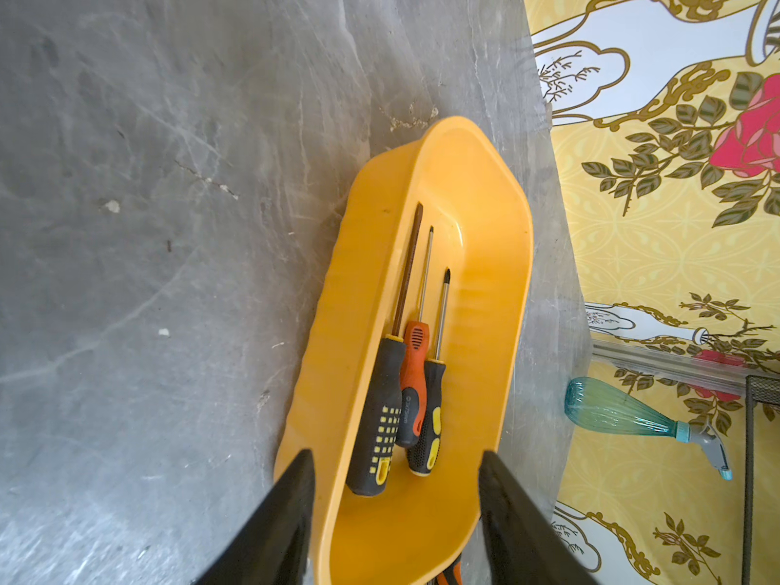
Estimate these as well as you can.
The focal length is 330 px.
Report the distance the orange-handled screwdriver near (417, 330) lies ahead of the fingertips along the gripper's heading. Around 0.154m
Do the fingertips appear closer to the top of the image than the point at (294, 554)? Yes
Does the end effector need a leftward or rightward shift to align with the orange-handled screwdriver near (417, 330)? Right
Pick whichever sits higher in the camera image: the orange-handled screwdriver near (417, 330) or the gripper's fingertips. The orange-handled screwdriver near (417, 330)
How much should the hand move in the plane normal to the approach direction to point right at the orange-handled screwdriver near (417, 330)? Right: 0.020m, down: 0.059m
